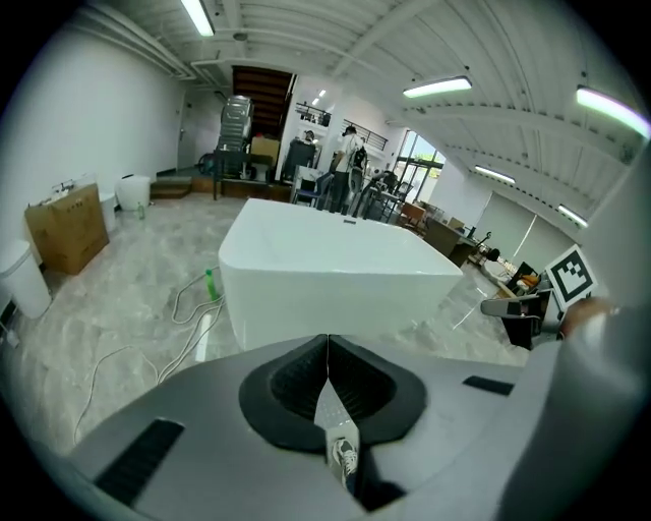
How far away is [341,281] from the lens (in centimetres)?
52.9

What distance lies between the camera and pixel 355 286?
0.568 meters

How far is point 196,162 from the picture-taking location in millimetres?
3147

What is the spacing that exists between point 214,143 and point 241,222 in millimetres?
5240

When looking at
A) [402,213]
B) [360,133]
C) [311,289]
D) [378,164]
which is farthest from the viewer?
[378,164]

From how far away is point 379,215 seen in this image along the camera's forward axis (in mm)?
4082

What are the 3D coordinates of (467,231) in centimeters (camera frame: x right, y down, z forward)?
(505.4, -99.3, 429.4)

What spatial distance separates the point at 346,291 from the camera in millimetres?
570

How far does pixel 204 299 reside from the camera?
32.18 inches

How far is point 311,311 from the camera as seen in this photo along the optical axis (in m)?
0.588

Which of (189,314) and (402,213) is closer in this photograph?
(189,314)

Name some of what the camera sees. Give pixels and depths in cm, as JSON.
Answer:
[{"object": "bathtub", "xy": [335, 274], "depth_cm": 50.2}]

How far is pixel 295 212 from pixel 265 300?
2.212 feet

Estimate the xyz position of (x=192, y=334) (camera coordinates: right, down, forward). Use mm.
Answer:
(-714, 404, 621)

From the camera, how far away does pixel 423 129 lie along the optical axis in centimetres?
282.4

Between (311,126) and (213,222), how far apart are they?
25.117 ft

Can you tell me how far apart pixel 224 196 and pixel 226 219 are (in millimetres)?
1132

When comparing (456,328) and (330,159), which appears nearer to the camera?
(456,328)
